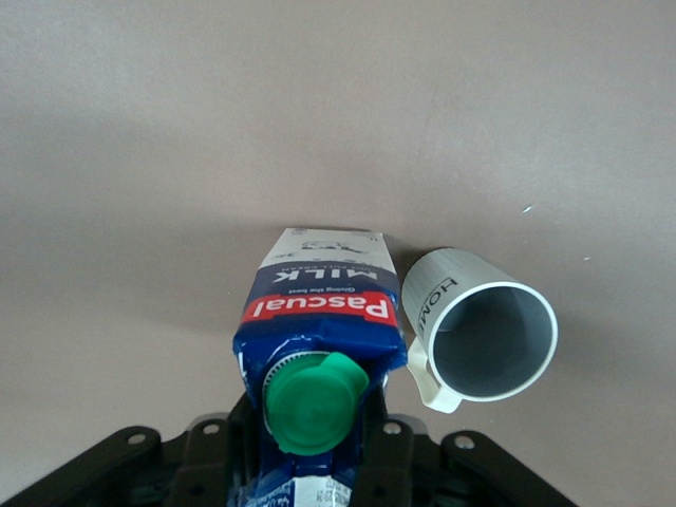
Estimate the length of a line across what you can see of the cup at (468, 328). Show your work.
Physical size ≈ 7.9 cm
Edge pixels: (416, 333), (555, 321)
Size in the image = √((555 - 416)² + (333 - 321)²) = 140 px
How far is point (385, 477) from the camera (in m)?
0.088
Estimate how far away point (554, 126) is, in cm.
30.3
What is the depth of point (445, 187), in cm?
31.0
